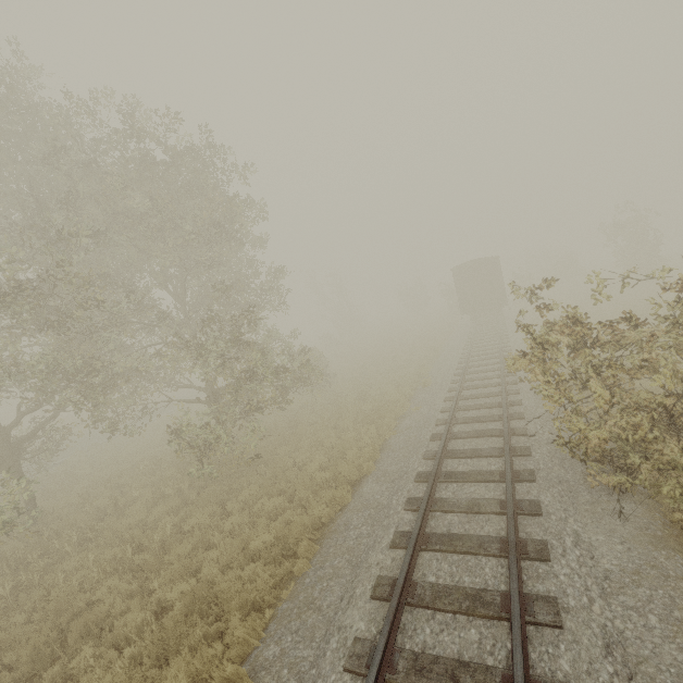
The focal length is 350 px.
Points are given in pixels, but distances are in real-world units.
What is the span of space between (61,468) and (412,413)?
18334 mm

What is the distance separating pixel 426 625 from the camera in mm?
4607

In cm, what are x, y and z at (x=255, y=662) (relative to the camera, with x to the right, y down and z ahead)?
(-124, 460, 493)

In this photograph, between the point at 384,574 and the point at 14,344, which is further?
the point at 14,344

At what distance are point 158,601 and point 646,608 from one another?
8.25m

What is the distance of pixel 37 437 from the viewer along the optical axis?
1461cm

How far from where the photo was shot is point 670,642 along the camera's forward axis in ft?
12.8

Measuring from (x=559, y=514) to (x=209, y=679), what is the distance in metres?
6.00

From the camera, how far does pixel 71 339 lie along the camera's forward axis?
955cm

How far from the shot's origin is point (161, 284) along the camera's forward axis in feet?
42.1

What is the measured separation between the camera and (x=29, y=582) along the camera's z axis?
8.25 m

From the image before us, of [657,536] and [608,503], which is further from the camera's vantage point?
[608,503]

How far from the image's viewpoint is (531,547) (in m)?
5.35

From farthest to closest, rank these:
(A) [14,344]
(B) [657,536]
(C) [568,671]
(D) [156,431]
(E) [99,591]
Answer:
(D) [156,431] → (A) [14,344] → (E) [99,591] → (B) [657,536] → (C) [568,671]

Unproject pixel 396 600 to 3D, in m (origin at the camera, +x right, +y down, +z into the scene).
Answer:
(0.76, 3.62, 4.82)

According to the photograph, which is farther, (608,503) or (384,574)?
(608,503)

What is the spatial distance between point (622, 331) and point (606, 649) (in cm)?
448

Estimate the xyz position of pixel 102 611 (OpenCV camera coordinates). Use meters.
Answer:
(-4.81, 5.46, 6.94)

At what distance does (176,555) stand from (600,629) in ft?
26.1

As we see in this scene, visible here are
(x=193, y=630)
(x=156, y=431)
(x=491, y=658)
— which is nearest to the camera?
(x=491, y=658)

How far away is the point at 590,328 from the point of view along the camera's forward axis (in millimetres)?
5805

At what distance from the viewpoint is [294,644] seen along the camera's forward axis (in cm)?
498
